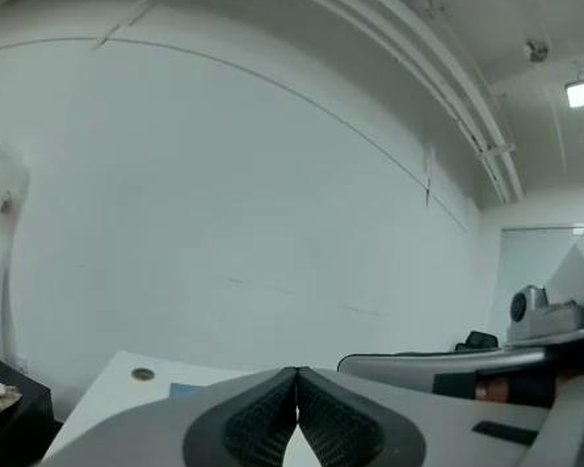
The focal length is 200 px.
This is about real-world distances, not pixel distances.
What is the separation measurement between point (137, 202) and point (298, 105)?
3.177 feet

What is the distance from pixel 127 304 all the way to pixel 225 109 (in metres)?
0.999

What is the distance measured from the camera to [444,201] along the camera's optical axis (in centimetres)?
162.8

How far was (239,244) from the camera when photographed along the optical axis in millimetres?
870

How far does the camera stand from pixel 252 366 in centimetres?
80.4

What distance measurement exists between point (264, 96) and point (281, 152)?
0.351 m

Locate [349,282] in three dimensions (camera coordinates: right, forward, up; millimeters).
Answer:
(332, 1080, -276)

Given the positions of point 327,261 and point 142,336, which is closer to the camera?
point 142,336

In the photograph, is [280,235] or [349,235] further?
[349,235]

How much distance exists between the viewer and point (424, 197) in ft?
4.854

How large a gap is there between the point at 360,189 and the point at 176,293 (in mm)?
1128

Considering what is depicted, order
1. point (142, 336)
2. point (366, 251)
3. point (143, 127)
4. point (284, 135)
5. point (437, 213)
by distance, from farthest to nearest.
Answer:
point (437, 213)
point (366, 251)
point (284, 135)
point (143, 127)
point (142, 336)

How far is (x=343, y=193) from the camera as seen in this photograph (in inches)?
44.38

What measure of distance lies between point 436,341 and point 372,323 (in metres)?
0.999

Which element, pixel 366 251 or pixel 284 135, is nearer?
pixel 284 135

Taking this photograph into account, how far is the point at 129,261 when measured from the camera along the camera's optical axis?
0.678 meters

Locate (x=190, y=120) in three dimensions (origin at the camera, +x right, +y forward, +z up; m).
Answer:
(-0.466, 0.843, 0.548)

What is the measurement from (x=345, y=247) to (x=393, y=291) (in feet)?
1.678

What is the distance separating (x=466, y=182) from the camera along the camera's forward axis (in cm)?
195.6

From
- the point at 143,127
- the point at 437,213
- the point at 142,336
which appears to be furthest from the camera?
the point at 437,213

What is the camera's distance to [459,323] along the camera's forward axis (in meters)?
1.659

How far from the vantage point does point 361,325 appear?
1086 millimetres

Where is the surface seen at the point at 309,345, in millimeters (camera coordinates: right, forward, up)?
(91, 933, -590)
